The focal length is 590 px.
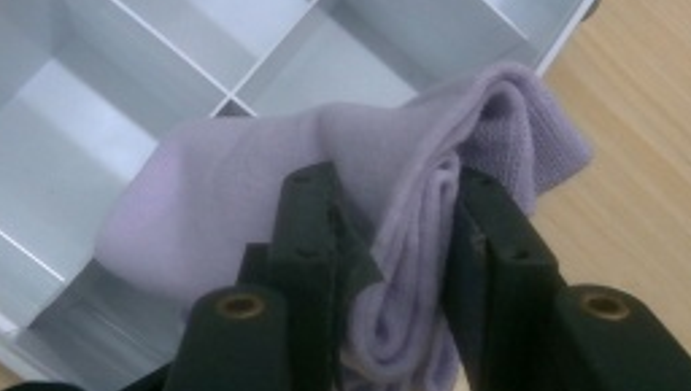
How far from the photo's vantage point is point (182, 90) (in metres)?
0.180

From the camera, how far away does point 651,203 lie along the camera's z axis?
0.869 feet

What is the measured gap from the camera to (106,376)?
0.186 meters

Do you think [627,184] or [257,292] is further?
[627,184]

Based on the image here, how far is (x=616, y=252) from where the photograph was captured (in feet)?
0.840

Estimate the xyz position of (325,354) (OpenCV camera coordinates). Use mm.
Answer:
(-3, 20, 74)

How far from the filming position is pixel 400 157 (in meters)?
0.090

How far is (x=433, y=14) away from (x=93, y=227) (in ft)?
0.453

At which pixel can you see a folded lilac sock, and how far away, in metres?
(408,200), 0.086 metres

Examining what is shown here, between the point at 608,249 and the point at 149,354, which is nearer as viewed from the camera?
the point at 149,354

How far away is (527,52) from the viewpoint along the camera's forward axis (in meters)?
0.181

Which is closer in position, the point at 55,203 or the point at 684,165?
the point at 55,203

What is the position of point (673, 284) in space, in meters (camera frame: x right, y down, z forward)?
(0.144, 0.039, 0.262)

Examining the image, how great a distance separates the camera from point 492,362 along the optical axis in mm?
76

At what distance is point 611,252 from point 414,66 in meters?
0.117

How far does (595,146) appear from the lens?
0.853ft

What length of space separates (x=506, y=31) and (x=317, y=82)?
0.072 m
